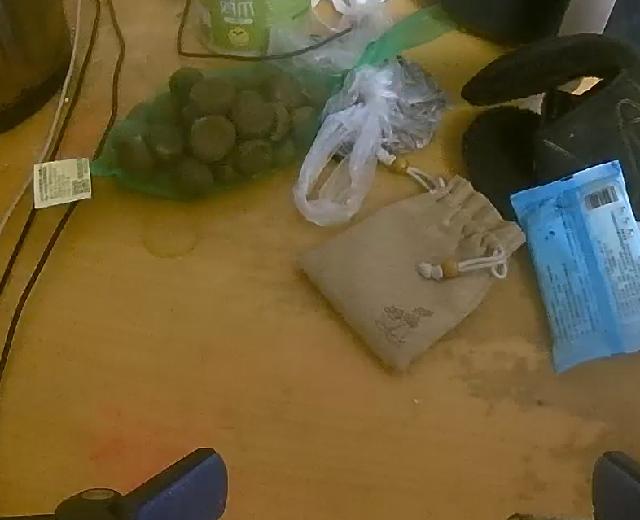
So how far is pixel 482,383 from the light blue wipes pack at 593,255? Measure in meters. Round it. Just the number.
0.11
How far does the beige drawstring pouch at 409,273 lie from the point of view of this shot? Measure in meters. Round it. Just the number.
0.38
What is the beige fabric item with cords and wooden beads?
It is a small drawstring pouch.
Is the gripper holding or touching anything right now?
No, nothing
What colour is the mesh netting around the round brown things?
The netting is green.
